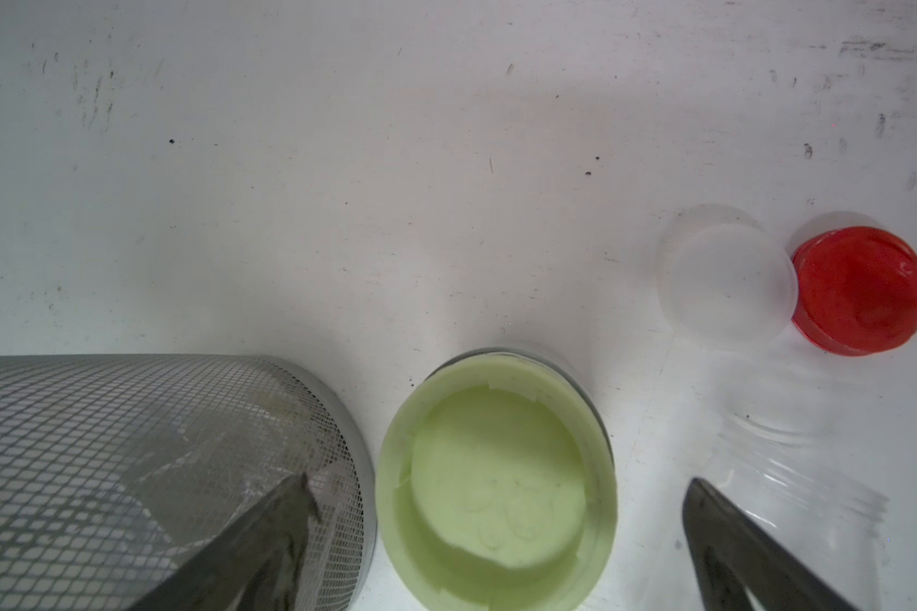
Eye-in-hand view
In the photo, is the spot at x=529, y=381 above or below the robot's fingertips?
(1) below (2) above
(2)
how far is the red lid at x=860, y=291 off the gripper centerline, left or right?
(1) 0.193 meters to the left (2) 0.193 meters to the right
(2)
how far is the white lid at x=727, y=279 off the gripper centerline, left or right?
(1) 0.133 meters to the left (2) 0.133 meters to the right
(2)
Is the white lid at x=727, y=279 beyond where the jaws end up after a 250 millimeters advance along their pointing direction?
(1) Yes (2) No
(2)
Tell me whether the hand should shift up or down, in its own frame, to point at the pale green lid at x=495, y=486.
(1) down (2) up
(1)
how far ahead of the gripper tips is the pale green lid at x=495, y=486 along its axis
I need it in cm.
2.1 centimeters
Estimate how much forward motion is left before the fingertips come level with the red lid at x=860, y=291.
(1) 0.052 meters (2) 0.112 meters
(2)
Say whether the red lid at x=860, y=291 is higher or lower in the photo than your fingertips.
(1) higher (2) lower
(1)
